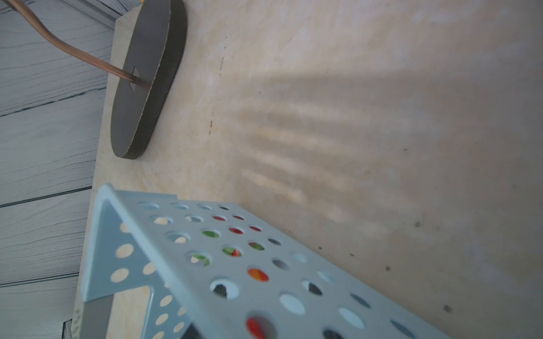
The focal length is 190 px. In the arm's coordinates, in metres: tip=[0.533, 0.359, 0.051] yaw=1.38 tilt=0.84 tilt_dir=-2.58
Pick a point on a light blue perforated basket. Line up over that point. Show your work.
Light blue perforated basket: pixel (219, 285)
Going straight down, the gripper lands at: (297, 269)
Offset right in the image ≈ 0.016 m, after correcting for the viewing angle (in raw pixels, the point is left of the landing spot)
Offset up in the image ≈ 0.017 m, after correcting for the viewing angle (in raw pixels, the point is below the landing spot)
Image right, in the arm's axes = (cos(yaw), sin(yaw)) = (cos(1.38), sin(1.38)) = (0.190, 0.982)
Image up, in the arm's axes = (-sin(yaw), cos(yaw)) = (-0.982, 0.190)
Move = offset right · image right + offset up · image up = 0.016 · (0.190, 0.982) + 0.017 · (-0.982, 0.190) = (-0.014, 0.019) m
Goal = tip + move = (0.533, 0.359) + (-0.014, 0.019) = (0.519, 0.378) m
Distance to move = √((-0.014)² + 0.019²) = 0.024 m
Lined up before moving (within 0.02 m)? 0.024 ≥ 0.02, so no
